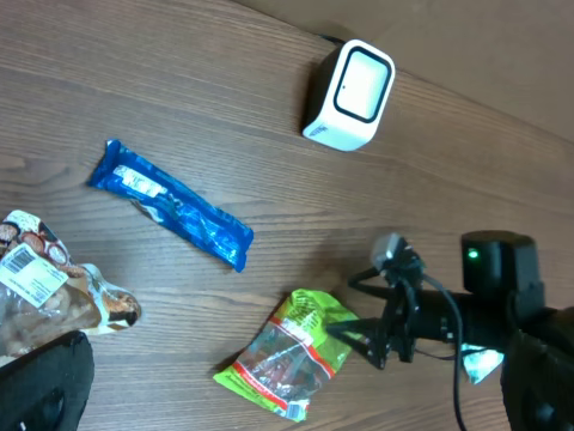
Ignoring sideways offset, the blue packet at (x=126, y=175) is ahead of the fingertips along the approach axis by 30.7 cm.
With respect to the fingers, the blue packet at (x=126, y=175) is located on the left.
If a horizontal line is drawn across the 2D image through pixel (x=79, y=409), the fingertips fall above it.
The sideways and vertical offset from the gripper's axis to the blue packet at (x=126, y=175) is 17.1 cm left and 6.6 cm down.
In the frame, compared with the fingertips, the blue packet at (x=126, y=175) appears higher.
